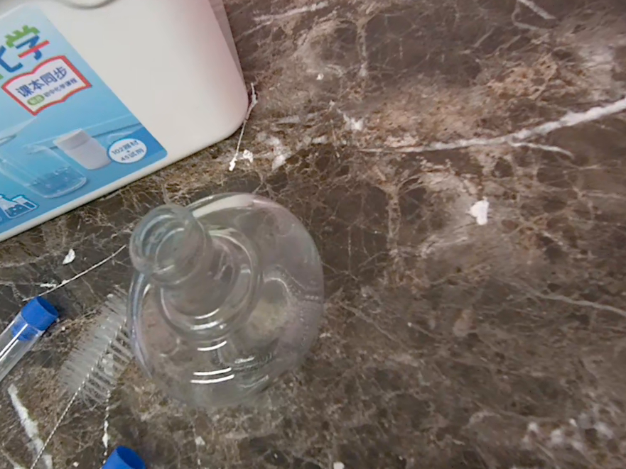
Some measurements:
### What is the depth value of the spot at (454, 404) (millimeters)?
188 millimeters.

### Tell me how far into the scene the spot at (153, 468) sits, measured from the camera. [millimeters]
205 millimeters.

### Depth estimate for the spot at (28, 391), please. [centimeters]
23.5 centimeters.

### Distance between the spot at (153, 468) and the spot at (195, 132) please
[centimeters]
15.2 centimeters.

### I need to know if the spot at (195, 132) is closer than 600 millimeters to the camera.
Yes.

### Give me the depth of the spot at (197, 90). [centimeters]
22.2 centimeters.

